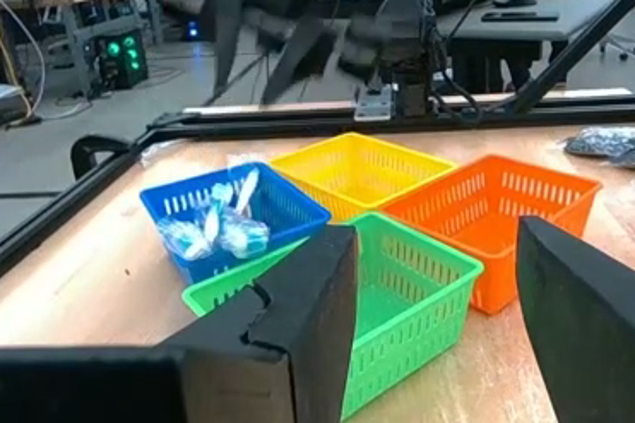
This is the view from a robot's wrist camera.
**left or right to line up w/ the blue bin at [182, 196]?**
left

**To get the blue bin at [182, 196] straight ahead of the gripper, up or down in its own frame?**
down

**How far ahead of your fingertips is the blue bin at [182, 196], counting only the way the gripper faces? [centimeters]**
34.9

